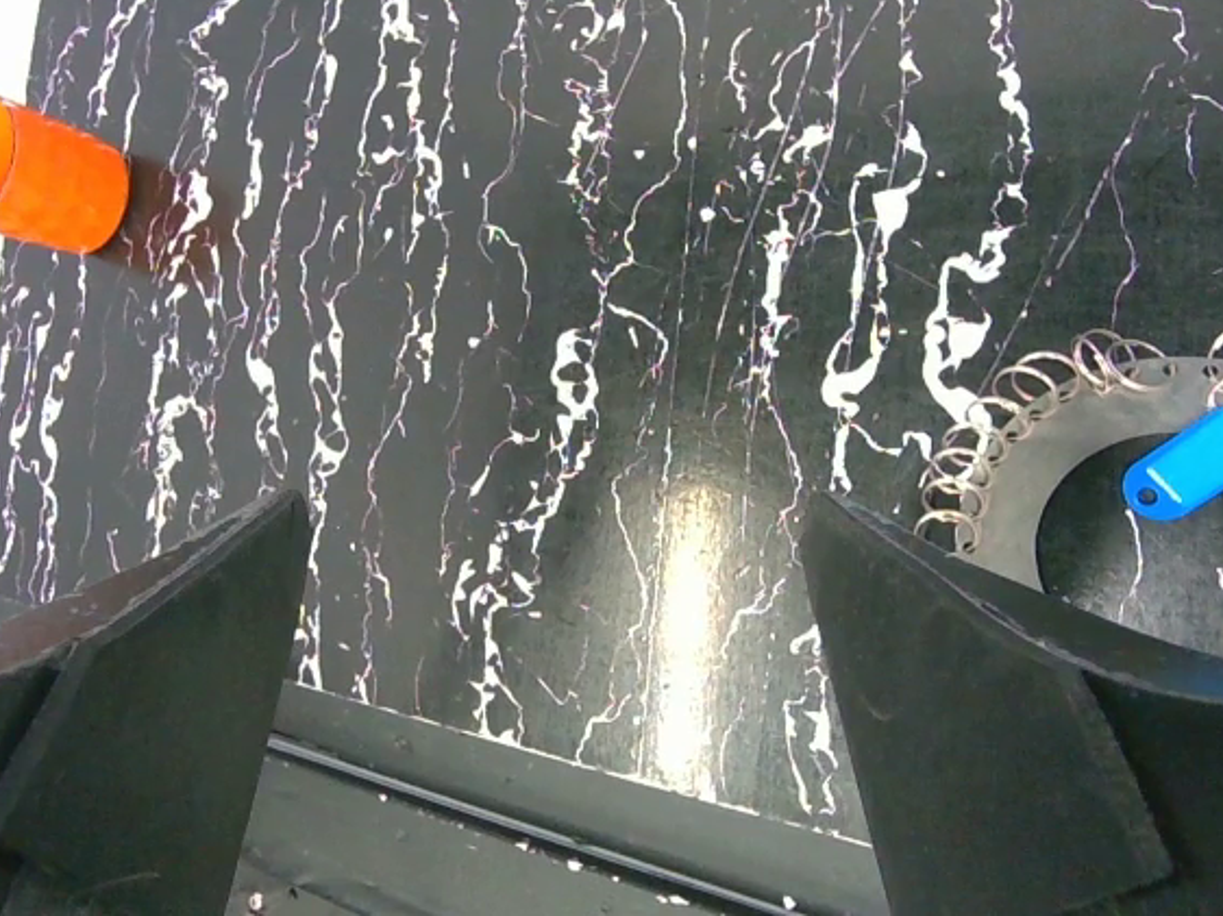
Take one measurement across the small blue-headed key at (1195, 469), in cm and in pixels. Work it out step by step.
Real size ≈ 2.3 cm
Endpoints: (1175, 436), (1213, 497)
Size in the image = √((1213 − 1175)² + (497 − 436)²) = 72 px
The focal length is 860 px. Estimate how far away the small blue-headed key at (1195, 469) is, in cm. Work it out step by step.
Depth = focal length × real size / size in the image = 860 × 2.3 / 72 = 27.5 cm
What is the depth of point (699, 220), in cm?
39.1
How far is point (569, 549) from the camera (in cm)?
40.4
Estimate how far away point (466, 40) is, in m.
0.471
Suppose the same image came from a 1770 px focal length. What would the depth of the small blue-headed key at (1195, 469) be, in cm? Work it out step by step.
Depth = focal length × real size / size in the image = 1770 × 2.3 / 72 = 56.5 cm
